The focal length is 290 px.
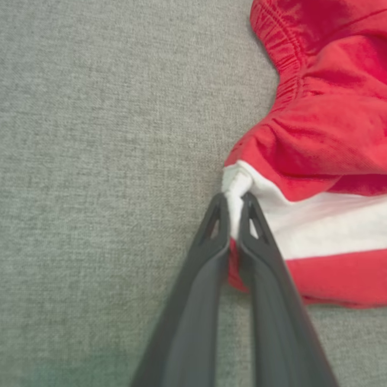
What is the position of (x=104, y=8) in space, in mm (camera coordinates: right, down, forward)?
(-47, -97, 152)

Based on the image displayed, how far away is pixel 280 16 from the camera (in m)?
0.157

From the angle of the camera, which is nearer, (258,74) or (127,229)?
(127,229)

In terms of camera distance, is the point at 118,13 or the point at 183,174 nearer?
the point at 183,174

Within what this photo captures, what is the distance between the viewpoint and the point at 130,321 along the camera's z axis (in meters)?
0.098

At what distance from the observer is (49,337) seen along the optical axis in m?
0.093

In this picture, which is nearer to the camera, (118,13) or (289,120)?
(289,120)

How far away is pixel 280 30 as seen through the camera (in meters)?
0.158

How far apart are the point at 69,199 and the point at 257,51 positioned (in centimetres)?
13.1

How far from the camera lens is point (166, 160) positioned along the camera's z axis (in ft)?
0.402

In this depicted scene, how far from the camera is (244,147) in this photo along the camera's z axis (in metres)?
0.118

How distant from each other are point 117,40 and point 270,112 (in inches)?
3.29

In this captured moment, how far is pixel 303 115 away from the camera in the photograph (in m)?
0.123

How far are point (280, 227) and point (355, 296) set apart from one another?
0.137ft

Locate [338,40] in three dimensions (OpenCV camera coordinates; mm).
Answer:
(76, -81, 140)

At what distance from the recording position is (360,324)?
0.113 metres

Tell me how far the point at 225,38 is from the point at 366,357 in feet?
0.567
